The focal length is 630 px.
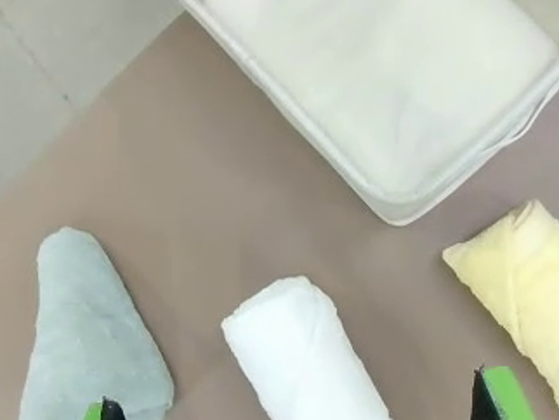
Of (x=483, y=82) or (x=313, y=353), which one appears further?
(x=483, y=82)

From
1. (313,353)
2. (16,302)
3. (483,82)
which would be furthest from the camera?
(16,302)

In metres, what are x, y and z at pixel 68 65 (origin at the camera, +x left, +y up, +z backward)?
(0.545, 0.381, -1.550)

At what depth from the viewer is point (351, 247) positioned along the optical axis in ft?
1.678

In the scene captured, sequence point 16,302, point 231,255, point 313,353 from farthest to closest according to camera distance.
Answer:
point 16,302 → point 231,255 → point 313,353

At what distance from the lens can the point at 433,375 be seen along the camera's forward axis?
1.609 ft

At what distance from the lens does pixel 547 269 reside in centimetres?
41.3

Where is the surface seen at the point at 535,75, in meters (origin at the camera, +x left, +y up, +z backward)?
(-0.212, 0.110, -0.484)

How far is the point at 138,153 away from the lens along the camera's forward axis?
55.4 cm

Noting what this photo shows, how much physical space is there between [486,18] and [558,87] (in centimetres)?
8.3

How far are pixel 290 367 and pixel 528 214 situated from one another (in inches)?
7.95

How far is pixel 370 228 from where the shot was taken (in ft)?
1.669

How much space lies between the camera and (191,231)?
0.540 metres

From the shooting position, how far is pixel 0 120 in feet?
5.175

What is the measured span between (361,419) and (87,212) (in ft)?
1.005

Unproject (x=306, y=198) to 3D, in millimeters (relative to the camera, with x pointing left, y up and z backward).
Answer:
(-22, 9, -522)

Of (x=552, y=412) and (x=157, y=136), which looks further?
(x=157, y=136)

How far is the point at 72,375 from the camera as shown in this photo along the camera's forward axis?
408 mm

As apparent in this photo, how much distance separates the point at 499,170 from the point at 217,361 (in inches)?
11.17

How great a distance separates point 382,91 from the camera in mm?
509

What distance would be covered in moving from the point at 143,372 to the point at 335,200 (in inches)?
8.20

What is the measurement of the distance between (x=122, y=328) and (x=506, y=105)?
0.360 meters
